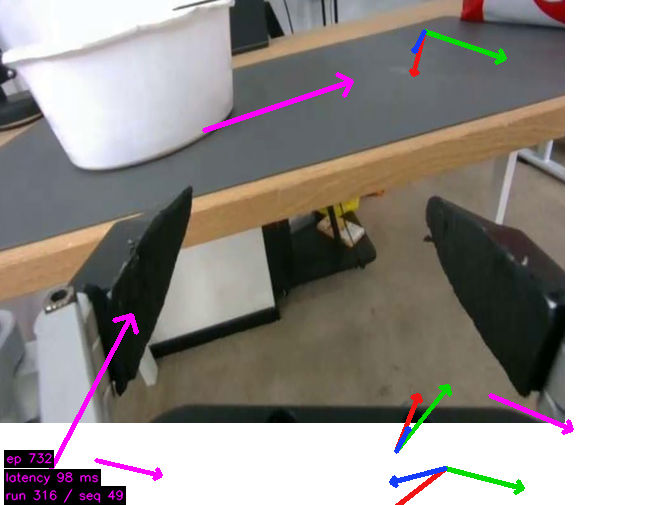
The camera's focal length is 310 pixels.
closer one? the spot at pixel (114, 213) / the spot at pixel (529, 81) spot at pixel (114, 213)
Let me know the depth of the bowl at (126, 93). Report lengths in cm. 27.3
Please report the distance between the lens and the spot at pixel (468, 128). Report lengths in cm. 26.0
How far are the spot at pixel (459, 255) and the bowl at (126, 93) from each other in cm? 27.6
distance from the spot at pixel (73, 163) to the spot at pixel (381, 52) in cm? 43.2
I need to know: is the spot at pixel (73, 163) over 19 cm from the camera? yes
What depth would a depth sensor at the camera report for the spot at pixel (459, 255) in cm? 10.5
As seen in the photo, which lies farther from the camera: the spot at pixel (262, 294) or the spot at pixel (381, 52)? spot at pixel (262, 294)
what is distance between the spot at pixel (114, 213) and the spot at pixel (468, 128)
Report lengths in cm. 30.0
